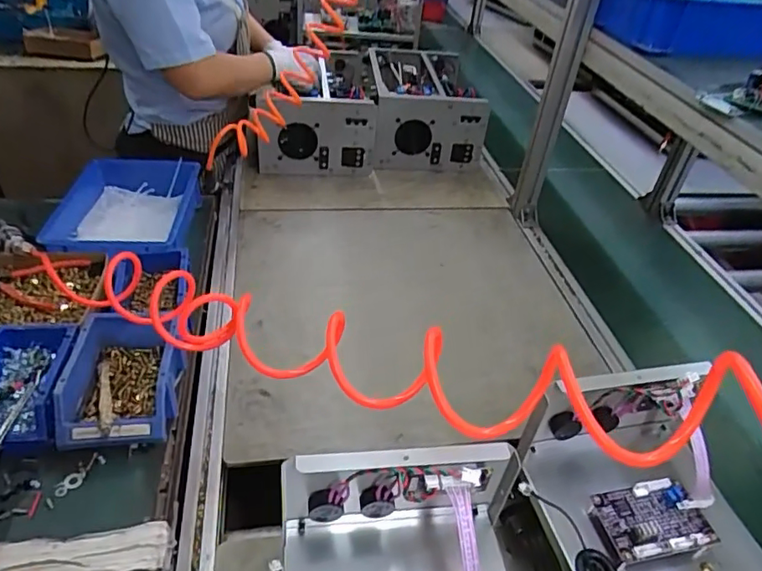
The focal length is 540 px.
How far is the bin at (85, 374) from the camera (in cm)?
71.5
